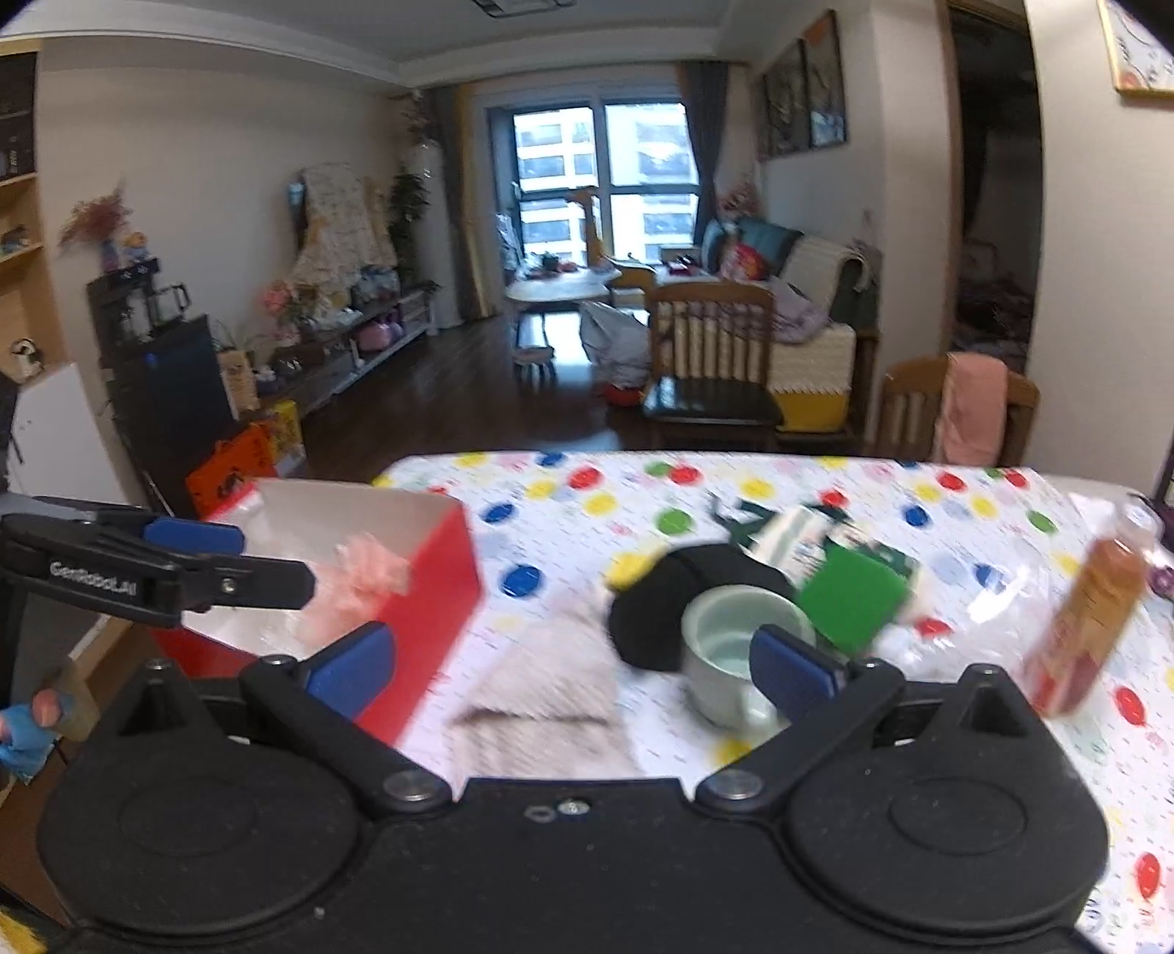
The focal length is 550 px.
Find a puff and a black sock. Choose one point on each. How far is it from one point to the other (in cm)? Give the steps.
Puff: at (367, 573), depth ≈ 40.5 cm
Black sock: at (654, 610), depth ≈ 38.9 cm
Gap across the image ≈ 22.0 cm
Depth gap = 40.5 − 38.9 = 1.6 cm
Straight-line distance = √(gap across the image² + depth gap²) = √(22.0² + 1.6²) = 22.1 cm
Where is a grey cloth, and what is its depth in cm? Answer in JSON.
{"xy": [551, 683], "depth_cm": 38.0}
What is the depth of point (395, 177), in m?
3.844
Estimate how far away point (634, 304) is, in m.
4.178
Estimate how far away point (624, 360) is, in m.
2.528
